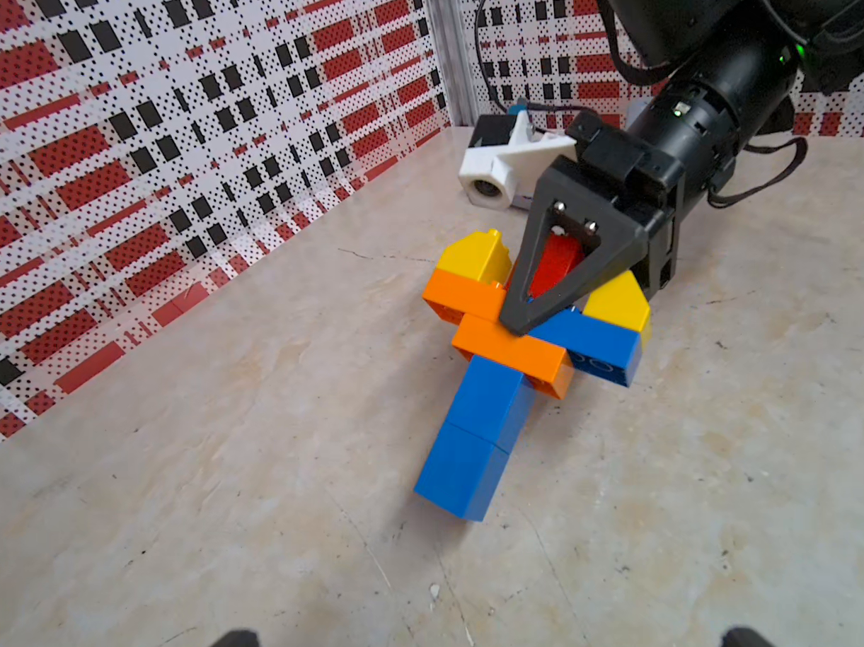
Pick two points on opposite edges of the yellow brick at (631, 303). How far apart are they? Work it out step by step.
Real span ≈ 2.8 cm
Edges: (598, 288), (650, 312)
Span in pixels = √((650 − 598)² + (312 − 288)²) = 57 px
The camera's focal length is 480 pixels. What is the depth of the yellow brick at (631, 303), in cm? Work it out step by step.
Distance from the camera = focal length × real span ÷ span in pixels = 480 × 2.8 ÷ 57 = 23.6 cm
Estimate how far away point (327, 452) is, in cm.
35.5
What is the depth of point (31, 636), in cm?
29.9
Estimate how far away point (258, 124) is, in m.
0.615
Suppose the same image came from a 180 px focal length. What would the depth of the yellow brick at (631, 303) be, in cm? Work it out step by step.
Distance from the camera = focal length × real span ÷ span in pixels = 180 × 2.8 ÷ 57 = 8.8 cm
